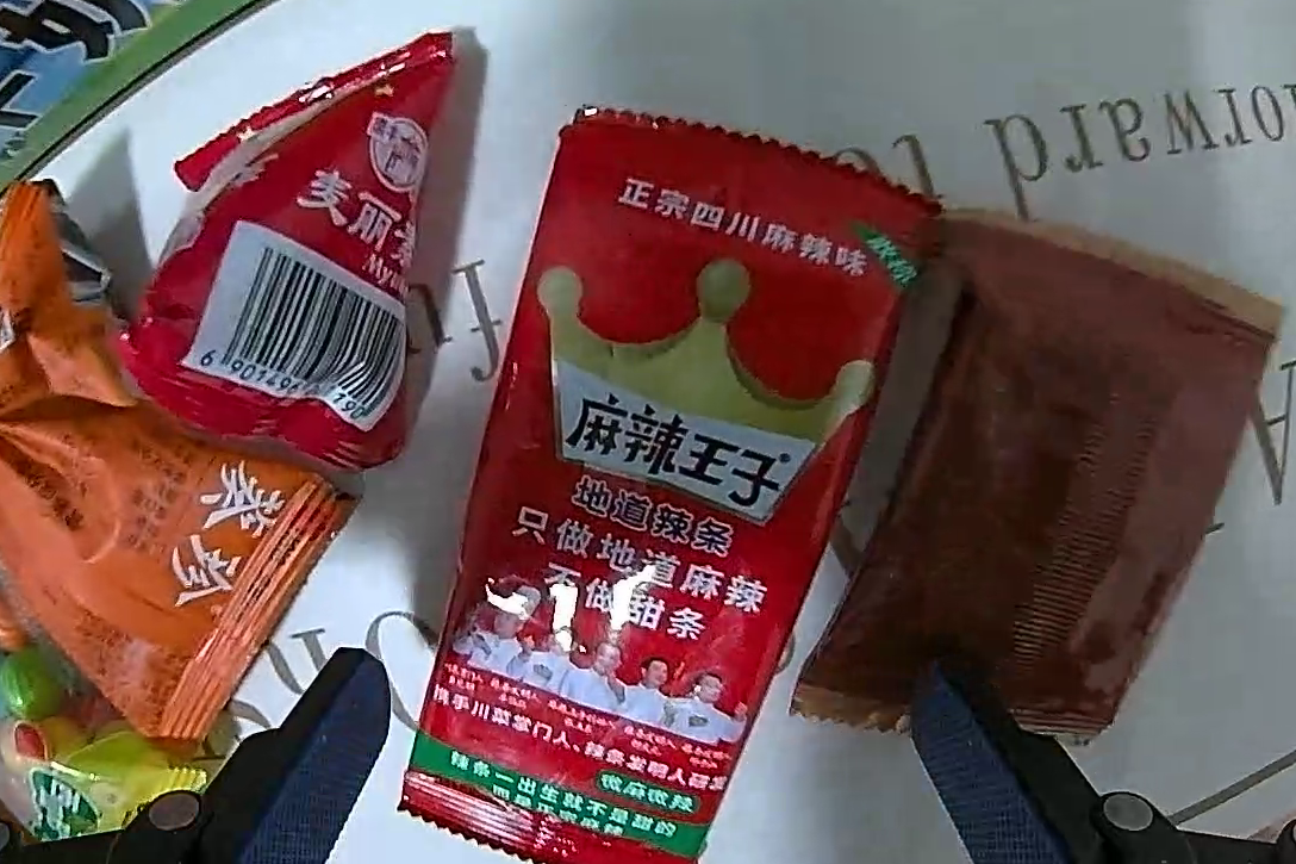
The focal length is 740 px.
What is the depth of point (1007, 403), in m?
0.097
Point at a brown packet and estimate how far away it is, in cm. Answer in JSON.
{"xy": [1047, 460], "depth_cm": 9.7}
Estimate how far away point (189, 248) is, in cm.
8.4
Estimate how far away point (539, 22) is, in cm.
10.4
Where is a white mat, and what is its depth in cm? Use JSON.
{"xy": [1071, 7], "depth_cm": 9.4}
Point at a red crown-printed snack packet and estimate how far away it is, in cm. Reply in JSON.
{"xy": [654, 484], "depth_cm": 10.3}
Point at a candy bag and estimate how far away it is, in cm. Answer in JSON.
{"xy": [58, 722], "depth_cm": 12.0}
